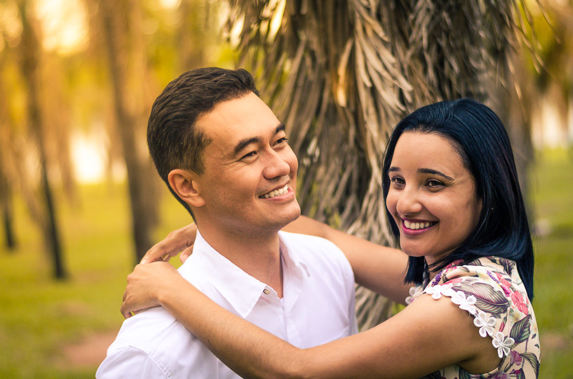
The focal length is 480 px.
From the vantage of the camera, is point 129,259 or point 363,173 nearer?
point 363,173

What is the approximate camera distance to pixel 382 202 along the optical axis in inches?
101

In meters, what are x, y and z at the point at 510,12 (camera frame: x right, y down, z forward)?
(1.16, -0.92, 2.50)

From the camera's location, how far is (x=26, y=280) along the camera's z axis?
38.3 feet

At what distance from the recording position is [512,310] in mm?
1641

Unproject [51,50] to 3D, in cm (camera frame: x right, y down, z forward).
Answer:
(-507, -301, 1042)

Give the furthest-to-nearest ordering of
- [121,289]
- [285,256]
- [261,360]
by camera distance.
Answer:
[121,289] > [285,256] > [261,360]

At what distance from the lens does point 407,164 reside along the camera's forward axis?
1809mm

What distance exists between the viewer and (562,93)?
383 inches

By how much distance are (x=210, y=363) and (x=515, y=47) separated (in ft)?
7.36

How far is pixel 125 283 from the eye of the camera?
11297mm

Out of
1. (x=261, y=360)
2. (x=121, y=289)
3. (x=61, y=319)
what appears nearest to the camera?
(x=261, y=360)

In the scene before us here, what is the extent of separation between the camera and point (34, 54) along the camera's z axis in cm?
970

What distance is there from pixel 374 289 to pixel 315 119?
1.06 meters

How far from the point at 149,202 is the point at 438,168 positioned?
523 inches

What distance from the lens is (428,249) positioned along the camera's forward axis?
1837 millimetres

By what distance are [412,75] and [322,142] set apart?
0.64m

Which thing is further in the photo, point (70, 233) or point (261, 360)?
point (70, 233)

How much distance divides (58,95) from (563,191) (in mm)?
15491

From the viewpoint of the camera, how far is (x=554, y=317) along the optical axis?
5.86 meters

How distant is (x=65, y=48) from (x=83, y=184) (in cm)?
2662

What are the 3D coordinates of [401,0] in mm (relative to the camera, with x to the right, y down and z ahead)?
(608, -993, 2539)
